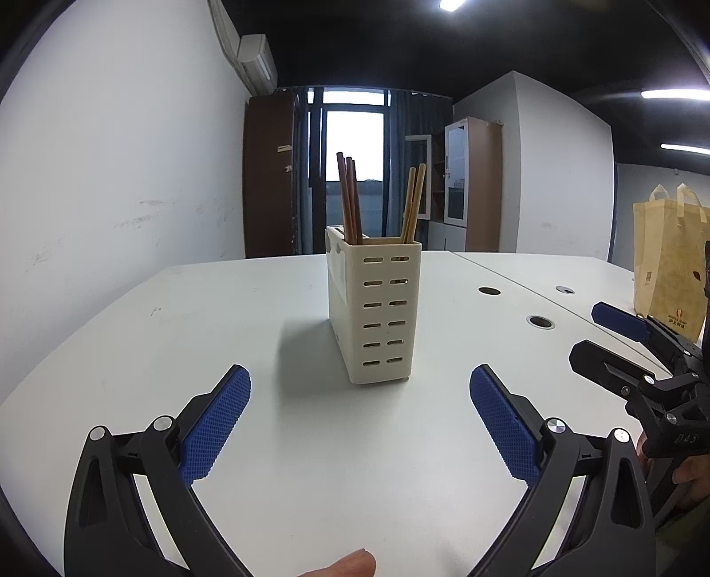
### Checking: how far is the point at <521, 175> from my camera right now? I need it in feet. Reply in plain English.
The camera is 6.0 ft from the point at <521, 175>.

### Find the depth of the point at <487, 109>. I need it in feet. Reply in plain English.
Estimated at 6.7 ft.

### which is nearer, the point at <562, 290> or the point at <389, 156>
Reply in plain English.
It's the point at <562, 290>.

